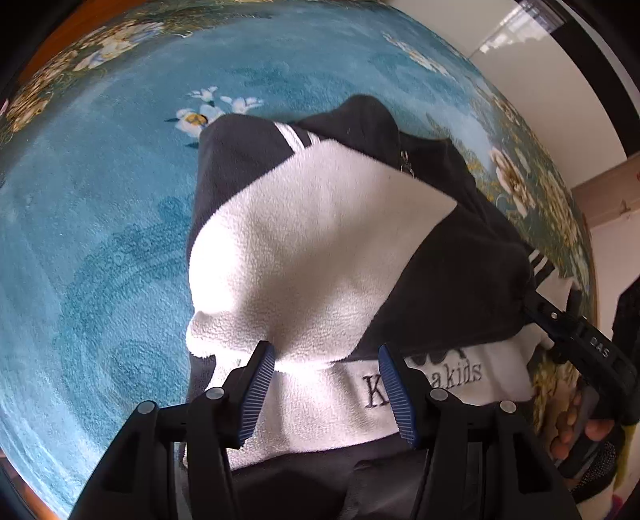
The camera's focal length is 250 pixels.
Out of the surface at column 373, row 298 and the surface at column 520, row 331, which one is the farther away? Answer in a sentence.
Of the surface at column 373, row 298 and the surface at column 520, row 331, the more remote from the camera is the surface at column 520, row 331.
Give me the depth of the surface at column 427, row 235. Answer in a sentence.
The surface at column 427, row 235 has a depth from the camera of 0.188 m.
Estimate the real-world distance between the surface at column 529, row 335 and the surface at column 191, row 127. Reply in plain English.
Straight-line distance, the surface at column 529, row 335 to the surface at column 191, row 127: 0.429 m.
